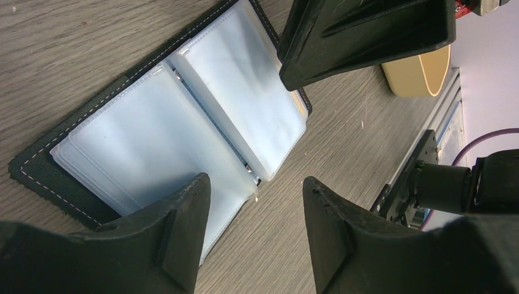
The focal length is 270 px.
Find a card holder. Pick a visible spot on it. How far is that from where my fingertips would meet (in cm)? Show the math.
Where the fingertips would meet: pixel (255, 180), depth ≈ 14.9 cm
Card holder: pixel (199, 128), depth ≈ 14.1 cm
Forward = object depth − fingertip depth = 14.1 − 14.9 = -0.8 cm
Right of the fingertips ≈ -3.0 cm
Down from the fingertips ≈ -2.8 cm
Distance = √(forward² + right² + down²) = √((-0.8)² + (-3.0)² + (-2.8)²) = 4.2 cm
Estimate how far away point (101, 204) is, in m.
0.115
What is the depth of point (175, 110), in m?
0.133
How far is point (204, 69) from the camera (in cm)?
13.9
